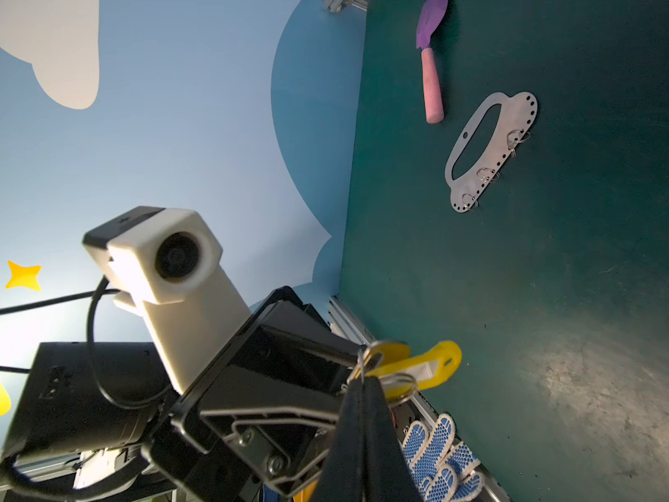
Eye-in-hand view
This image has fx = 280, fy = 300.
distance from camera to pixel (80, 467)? 26.4 cm
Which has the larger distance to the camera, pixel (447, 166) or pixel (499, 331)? Pixel (447, 166)
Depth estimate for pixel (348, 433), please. 7.3 cm
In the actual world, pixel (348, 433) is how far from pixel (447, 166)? 38.8 cm
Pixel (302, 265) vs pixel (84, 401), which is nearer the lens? Pixel (84, 401)
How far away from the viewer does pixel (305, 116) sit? 67.3 cm
